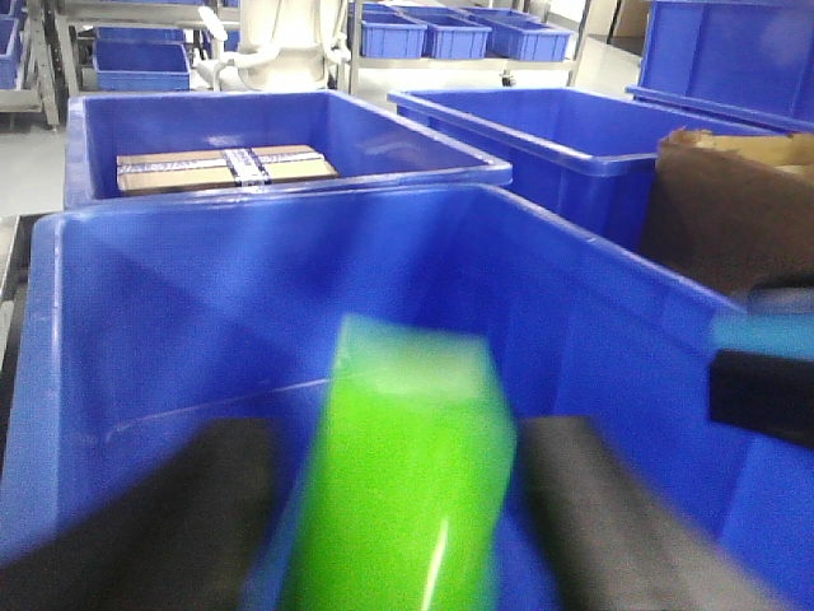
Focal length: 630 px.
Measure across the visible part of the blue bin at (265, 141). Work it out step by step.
Actual size ≈ 34.6 cm
Edge pixels: (67, 153), (437, 132)
Size in the image = √((437 - 67)² + (153 - 132)²) = 371 px
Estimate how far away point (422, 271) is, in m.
0.534
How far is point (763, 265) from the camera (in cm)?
51.9
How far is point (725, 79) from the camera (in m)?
0.912
